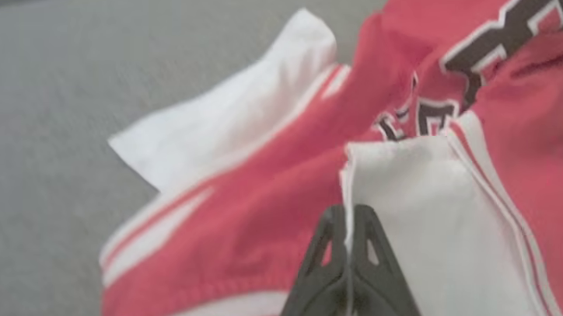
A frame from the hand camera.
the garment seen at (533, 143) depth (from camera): 144 millimetres
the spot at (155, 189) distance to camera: 173 millimetres
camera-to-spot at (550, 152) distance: 146 millimetres
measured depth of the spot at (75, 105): 209 millimetres
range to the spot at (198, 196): 135 millimetres
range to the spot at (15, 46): 248 millimetres
